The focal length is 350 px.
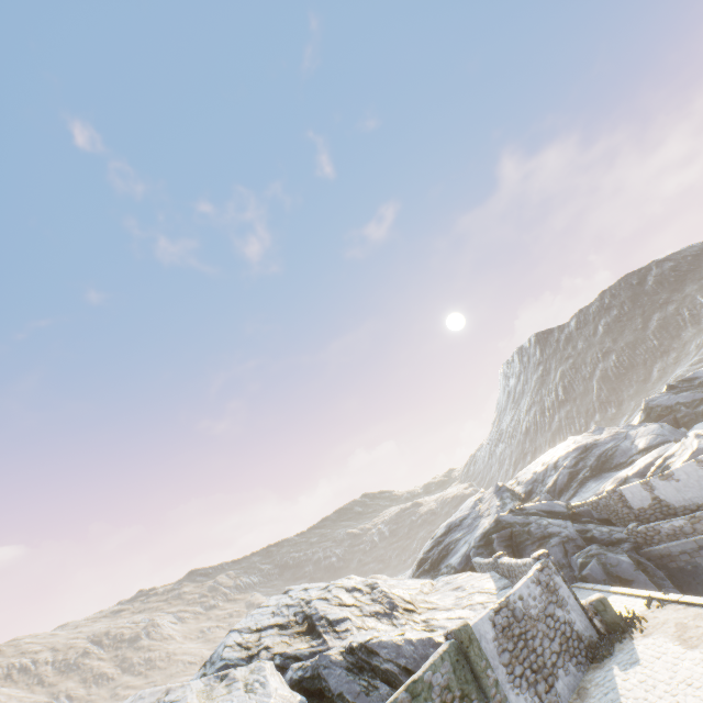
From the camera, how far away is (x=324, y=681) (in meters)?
11.4

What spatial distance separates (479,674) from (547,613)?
427 centimetres

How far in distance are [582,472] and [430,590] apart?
1726cm

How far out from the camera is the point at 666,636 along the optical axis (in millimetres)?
11414

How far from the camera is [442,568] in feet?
95.3

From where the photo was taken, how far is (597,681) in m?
11.0

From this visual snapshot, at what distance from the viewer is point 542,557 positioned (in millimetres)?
14375

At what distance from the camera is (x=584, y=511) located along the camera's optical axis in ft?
76.5

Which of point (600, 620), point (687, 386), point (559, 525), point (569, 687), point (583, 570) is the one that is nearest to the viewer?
point (569, 687)

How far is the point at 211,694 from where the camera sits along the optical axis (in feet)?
36.1

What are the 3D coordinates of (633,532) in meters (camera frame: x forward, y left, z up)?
(20.34, -16.31, -10.46)

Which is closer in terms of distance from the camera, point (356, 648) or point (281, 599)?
point (356, 648)

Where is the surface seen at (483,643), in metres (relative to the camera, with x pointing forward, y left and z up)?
(10.78, -4.06, -8.95)

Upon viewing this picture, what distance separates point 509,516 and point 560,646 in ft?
43.0

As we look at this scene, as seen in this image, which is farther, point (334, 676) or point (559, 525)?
point (559, 525)

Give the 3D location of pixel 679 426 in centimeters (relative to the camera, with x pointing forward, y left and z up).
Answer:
(3491, -3256, -747)

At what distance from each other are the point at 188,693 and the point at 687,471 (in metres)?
24.6

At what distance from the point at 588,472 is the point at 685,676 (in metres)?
24.4

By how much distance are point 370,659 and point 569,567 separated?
14.9 m

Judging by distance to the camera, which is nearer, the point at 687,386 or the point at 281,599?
the point at 281,599

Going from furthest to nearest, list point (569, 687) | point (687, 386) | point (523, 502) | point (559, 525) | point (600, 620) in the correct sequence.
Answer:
point (687, 386)
point (523, 502)
point (559, 525)
point (600, 620)
point (569, 687)

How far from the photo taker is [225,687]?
1122 centimetres

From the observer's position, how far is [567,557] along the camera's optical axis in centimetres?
2080
